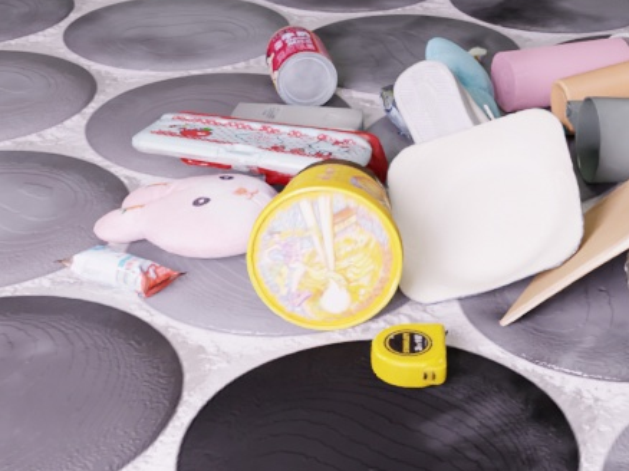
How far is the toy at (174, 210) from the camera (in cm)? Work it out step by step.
Edges: (98, 218), (257, 217)
Physical size across the line of sight: about 13.6 cm
Size in the image = sqrt((257 - 98)^2 + (218 - 217)^2) = 159 px
Focal length: about 1320 px
Depth = focal length * physical size / size in the image = 1320 * 13.6 / 159 = 112.9 cm
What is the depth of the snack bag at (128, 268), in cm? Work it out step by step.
Edges: (60, 260), (181, 273)
Physical size across the line of sight: about 9.9 cm
Size in the image = sqrt((181 - 60)^2 + (273 - 260)^2) = 122 px
Depth = focal length * physical size / size in the image = 1320 * 9.9 / 122 = 107.1 cm
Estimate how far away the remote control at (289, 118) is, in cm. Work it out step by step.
Edges: (232, 110), (364, 120)
Physical size across the line of sight: about 13.6 cm
Size in the image = sqrt((364 - 232)^2 + (120 - 110)^2) = 132 px
Depth = focal length * physical size / size in the image = 1320 * 13.6 / 132 = 136.0 cm
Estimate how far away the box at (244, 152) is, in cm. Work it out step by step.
Edges: (133, 136), (387, 165)
Physical size across the line of sight: about 22.9 cm
Size in the image = sqrt((387 - 133)^2 + (165 - 136)^2) = 256 px
Depth = focal length * physical size / size in the image = 1320 * 22.9 / 256 = 118.1 cm
